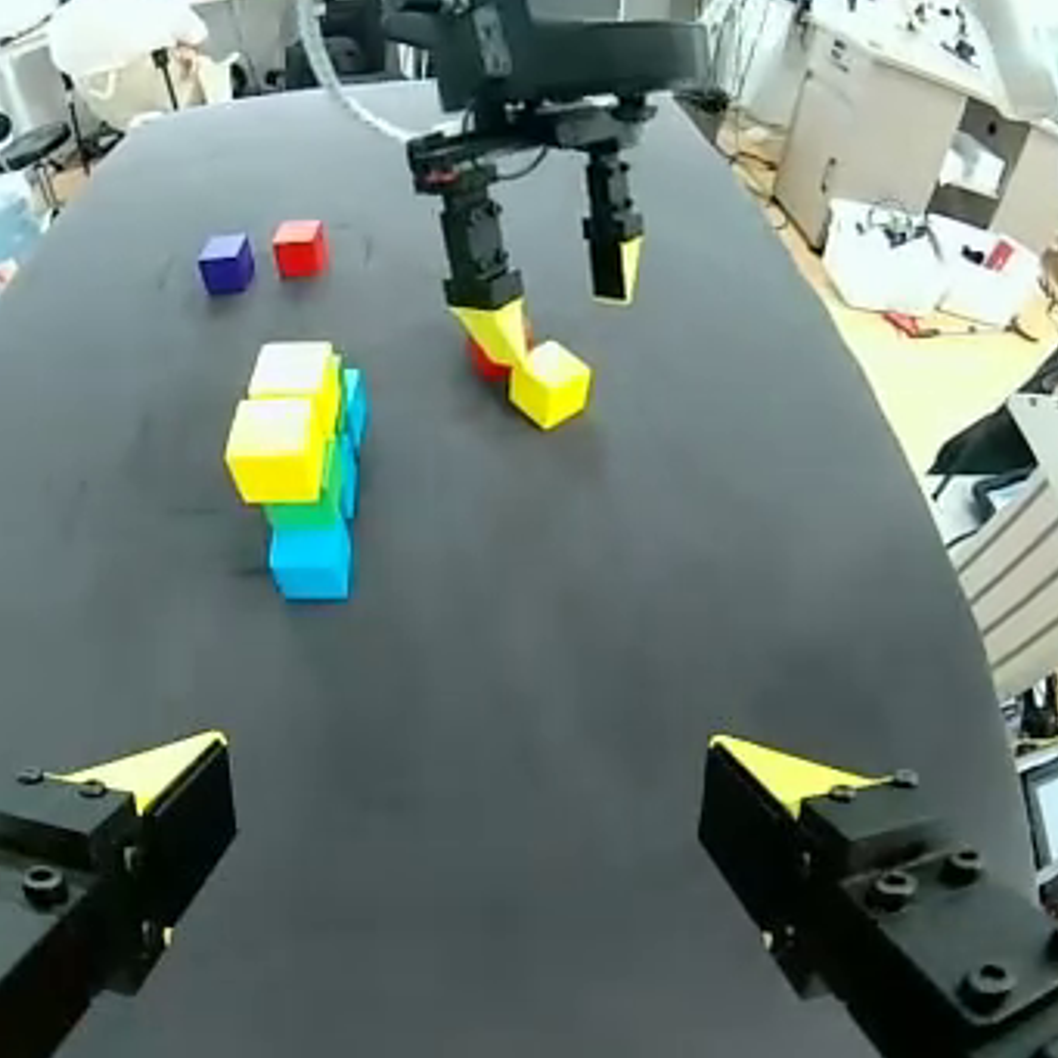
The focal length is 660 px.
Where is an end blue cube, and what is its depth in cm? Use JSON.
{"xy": [305, 556], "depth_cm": 27.6}
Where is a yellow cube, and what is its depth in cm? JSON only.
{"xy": [547, 386], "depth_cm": 33.3}
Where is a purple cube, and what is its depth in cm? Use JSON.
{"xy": [224, 259], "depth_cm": 41.1}
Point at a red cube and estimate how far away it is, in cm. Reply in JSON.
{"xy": [299, 246], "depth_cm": 42.0}
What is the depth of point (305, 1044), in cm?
18.4
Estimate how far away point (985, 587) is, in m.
0.533
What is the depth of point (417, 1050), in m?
0.184
